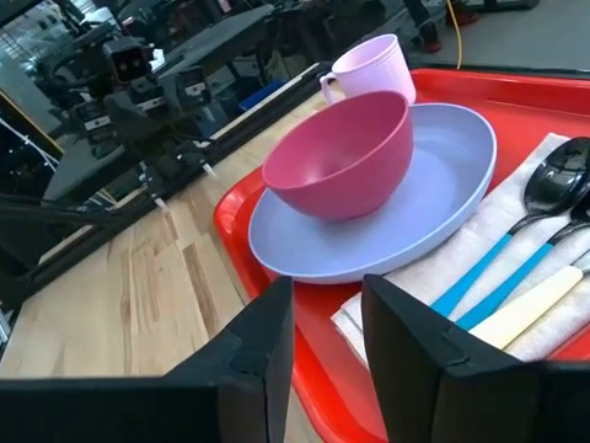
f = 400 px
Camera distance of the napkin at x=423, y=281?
It's 11.8 in away.
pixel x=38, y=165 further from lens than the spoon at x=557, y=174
yep
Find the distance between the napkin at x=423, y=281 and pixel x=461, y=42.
It comes to 134.4 in.
